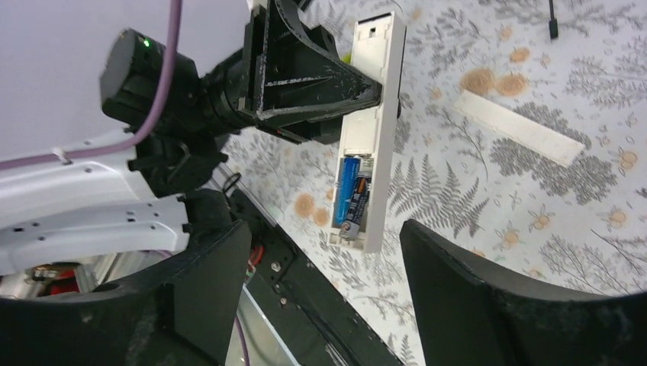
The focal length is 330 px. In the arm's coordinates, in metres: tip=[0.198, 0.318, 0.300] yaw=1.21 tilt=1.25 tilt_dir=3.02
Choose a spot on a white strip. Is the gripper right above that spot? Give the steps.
White strip: at (555, 146)
Spot straight below the gripper: (471, 263)
Error right in the picture ≈ 0.104 m
Error up in the picture ≈ 0.119 m
Picture right, in the arm's axes = (cos(yaw), sin(yaw)) = (cos(1.21), sin(1.21)) = (0.353, 0.936)
Picture up, in the arm's axes = (-sin(yaw), cos(yaw)) = (-0.936, 0.353)
Move = error right · picture right + error up · picture up = 0.104 · (0.353, 0.936) + 0.119 · (-0.936, 0.353) = (-0.075, 0.139) m
Goal = tip + move = (0.198, 0.318) + (-0.075, 0.139) = (0.123, 0.457) m
Distance to move = √((-0.075)² + 0.139²) = 0.158 m
Lined up (within 0.02 m)? 0.158 ≥ 0.02, so no
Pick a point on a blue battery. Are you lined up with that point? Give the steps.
Blue battery: at (351, 162)
Spot straight below the gripper: (471, 263)
Error right in the picture ≈ -0.012 m
Error up in the picture ≈ 0.049 m
Picture right, in the arm's axes = (cos(yaw), sin(yaw)) = (cos(1.21), sin(1.21)) = (0.353, 0.936)
Picture up, in the arm's axes = (-sin(yaw), cos(yaw)) = (-0.936, 0.353)
Move = error right · picture right + error up · picture up = -0.012 · (0.353, 0.936) + 0.049 · (-0.936, 0.353) = (-0.050, 0.006) m
Goal = tip + move = (0.198, 0.318) + (-0.050, 0.006) = (0.148, 0.324) m
Distance to move = √((-0.050)² + 0.006²) = 0.050 m
Lined up (within 0.02 m)? 0.050 ≥ 0.02, so no
